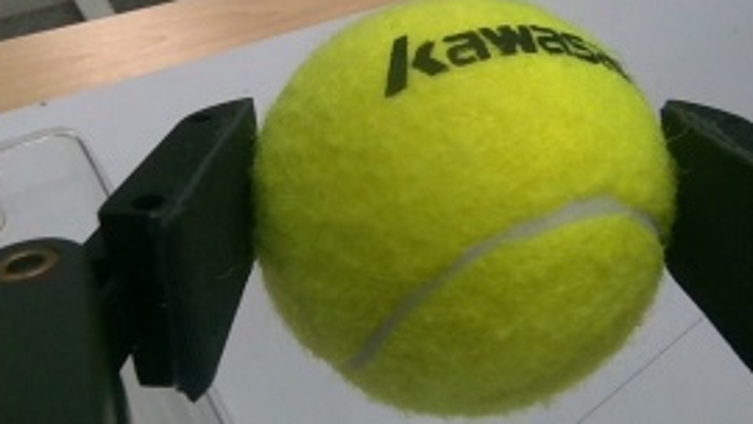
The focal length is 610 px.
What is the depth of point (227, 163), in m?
0.09
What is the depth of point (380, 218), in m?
0.07
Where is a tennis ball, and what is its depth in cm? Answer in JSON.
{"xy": [461, 202], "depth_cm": 6.6}
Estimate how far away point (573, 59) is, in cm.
7.4
